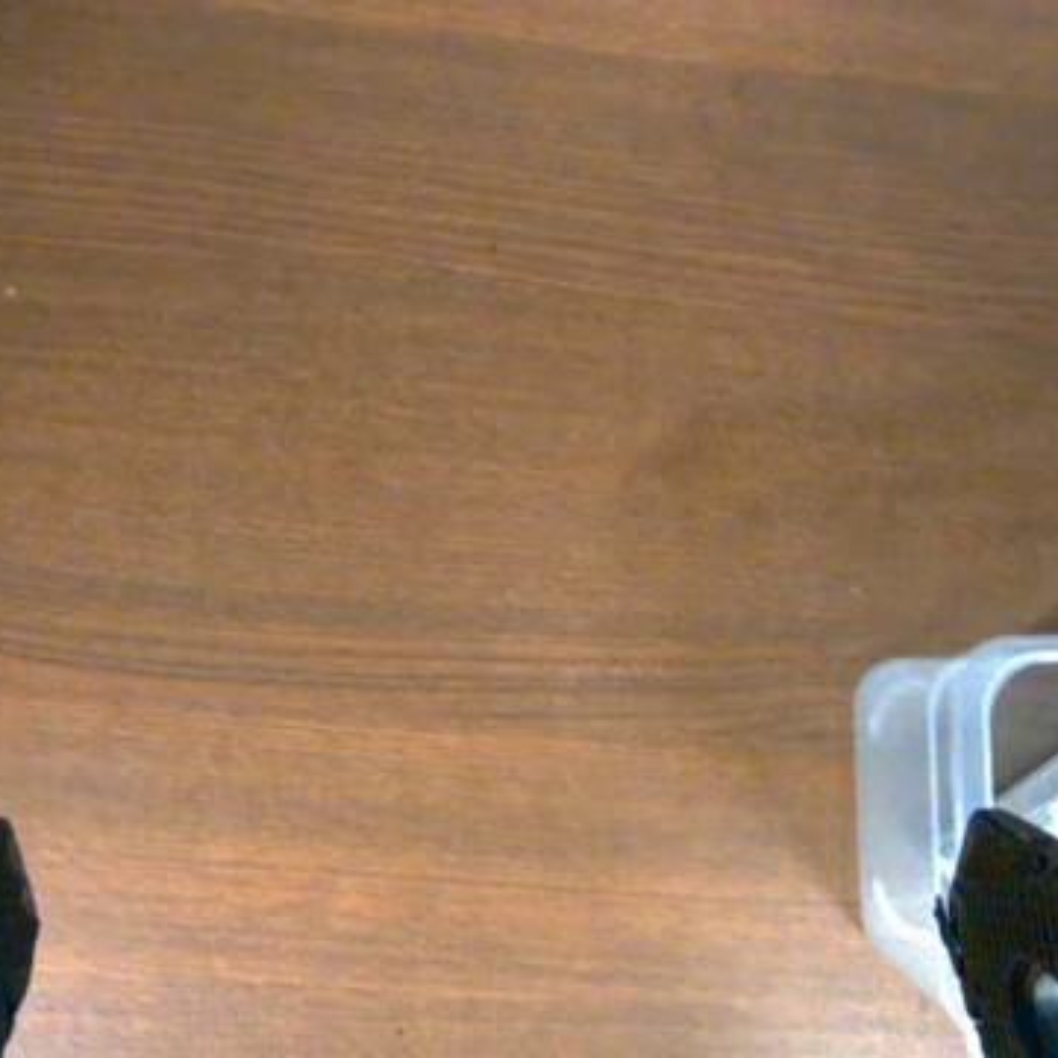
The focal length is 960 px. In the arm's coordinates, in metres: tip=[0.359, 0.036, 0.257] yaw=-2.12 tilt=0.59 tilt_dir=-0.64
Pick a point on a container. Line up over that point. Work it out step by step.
Container: at (971, 718)
Going straight down, the gripper lands at: (453, 712)
Offset right in the picture ≈ 0.149 m
Offset up in the picture ≈ 0.003 m
Picture right, in the arm's axes = (cos(yaw), sin(yaw)) = (cos(-2.12), sin(-2.12)) = (-0.522, -0.853)
Picture up, in the arm's axes = (-sin(yaw), cos(yaw)) = (0.853, -0.522)
Move = offset right * picture right + offset up * picture up = 0.149 * (-0.522, -0.853) + 0.003 * (0.853, -0.522) = (-0.075, -0.129) m
Goal = tip + move = (0.359, 0.036) + (-0.075, -0.129) = (0.284, -0.093) m
Distance to move = sqrt((-0.075)^2 + (-0.129)^2) = 0.149 m
Lined up already (within 0.02 m)? 0.149 >= 0.02, so no
